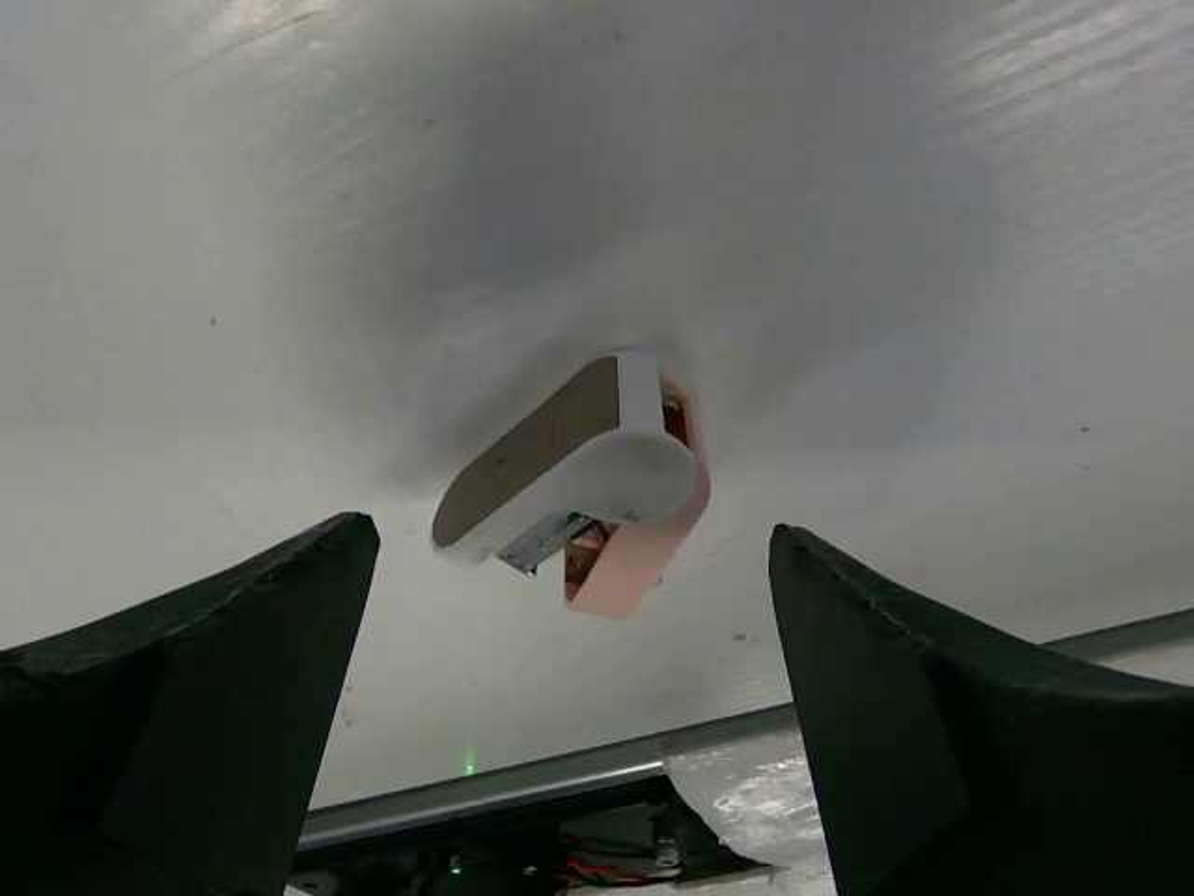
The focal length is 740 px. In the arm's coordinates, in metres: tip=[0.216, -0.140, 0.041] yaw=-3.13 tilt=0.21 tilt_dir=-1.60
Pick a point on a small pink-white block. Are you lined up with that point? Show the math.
Small pink-white block: at (594, 478)
Going straight down, the gripper lands at: (568, 519)
Offset right in the picture ≈ 0.005 m
Offset up in the picture ≈ 0.012 m
Picture right, in the arm's axes = (cos(yaw), sin(yaw)) = (cos(-3.13), sin(-3.13)) = (-1.000, -0.012)
Picture up, in the arm's axes = (-sin(yaw), cos(yaw)) = (0.012, -1.000)
Move = offset right · picture right + offset up · picture up = 0.005 · (-1.000, -0.012) + 0.012 · (0.012, -1.000) = (-0.005, -0.012) m
Goal = tip + move = (0.216, -0.140) + (-0.005, -0.012) = (0.211, -0.152) m
Distance to move = √((-0.005)² + (-0.012)²) = 0.013 m
Lined up (within 0.02 m)? 0.013 < 0.02, so yes
